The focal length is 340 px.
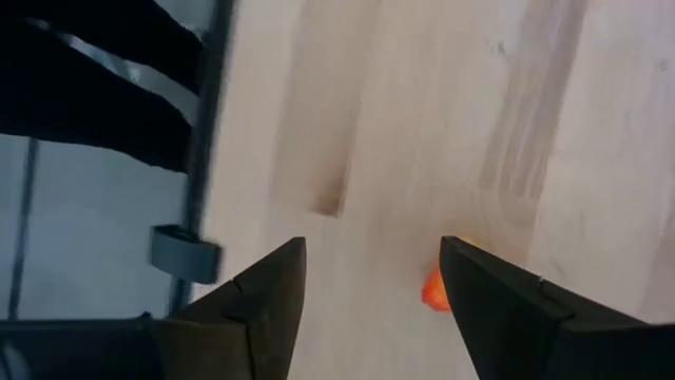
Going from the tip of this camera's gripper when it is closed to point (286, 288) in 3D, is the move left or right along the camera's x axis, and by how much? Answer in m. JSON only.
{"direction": "left", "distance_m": 0.023}

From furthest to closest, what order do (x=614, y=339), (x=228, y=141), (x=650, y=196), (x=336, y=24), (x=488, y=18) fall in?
(x=228, y=141) > (x=336, y=24) > (x=488, y=18) > (x=650, y=196) > (x=614, y=339)

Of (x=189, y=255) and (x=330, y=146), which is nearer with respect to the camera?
(x=330, y=146)

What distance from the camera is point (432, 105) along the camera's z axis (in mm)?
172

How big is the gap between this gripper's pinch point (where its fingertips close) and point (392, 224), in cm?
7.2

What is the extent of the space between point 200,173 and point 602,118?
0.219m

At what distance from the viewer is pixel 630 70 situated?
14.4 cm

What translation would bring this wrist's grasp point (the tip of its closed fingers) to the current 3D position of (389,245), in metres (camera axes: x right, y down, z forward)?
(0.016, 0.010, 0.071)

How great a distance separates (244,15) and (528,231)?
0.201 meters

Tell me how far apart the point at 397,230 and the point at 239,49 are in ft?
0.477

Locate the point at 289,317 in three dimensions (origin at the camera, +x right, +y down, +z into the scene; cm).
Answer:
(-1.2, 3.1, 8.4)

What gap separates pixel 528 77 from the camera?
157mm

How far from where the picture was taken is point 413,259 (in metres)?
0.176

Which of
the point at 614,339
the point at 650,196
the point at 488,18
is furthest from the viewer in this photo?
the point at 488,18

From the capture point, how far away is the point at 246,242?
211mm

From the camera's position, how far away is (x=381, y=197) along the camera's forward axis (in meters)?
0.181

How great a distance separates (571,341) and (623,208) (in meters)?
0.126

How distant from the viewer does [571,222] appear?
15.2 centimetres

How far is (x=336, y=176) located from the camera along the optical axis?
190 millimetres

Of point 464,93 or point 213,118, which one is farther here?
point 213,118

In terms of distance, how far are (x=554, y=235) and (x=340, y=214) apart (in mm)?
104

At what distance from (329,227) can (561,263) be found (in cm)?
11.4

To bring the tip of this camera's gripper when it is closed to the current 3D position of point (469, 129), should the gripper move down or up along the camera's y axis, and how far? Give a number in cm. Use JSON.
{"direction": "up", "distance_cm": 4.9}

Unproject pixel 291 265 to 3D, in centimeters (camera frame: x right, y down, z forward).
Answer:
(-1.2, 1.8, 8.4)

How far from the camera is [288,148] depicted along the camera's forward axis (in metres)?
0.200

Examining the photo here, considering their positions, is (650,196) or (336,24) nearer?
(650,196)

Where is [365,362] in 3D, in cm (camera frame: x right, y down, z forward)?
(1.4, 9.3, 18.5)
